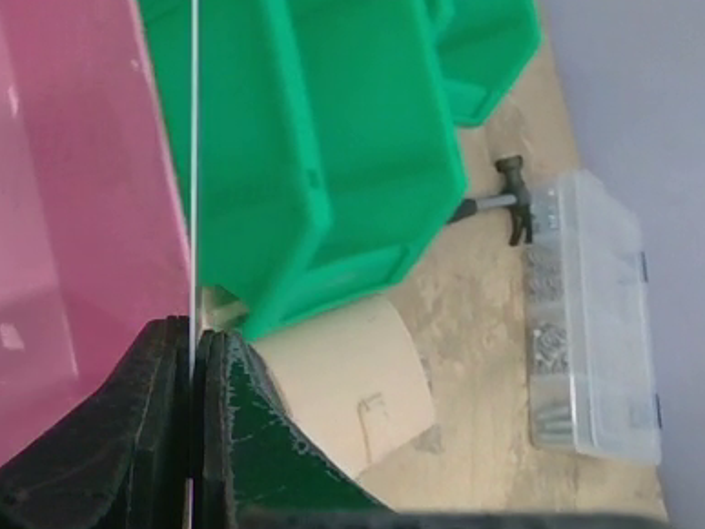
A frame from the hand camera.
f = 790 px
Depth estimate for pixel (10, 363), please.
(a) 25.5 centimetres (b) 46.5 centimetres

a

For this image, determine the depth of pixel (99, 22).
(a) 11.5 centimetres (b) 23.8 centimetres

b

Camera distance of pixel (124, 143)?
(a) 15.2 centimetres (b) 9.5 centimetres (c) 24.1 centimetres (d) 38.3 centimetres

c

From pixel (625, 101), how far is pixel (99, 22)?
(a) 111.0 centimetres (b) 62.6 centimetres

b

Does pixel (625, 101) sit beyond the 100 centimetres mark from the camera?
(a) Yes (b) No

b

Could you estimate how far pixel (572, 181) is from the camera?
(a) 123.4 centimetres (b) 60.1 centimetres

b

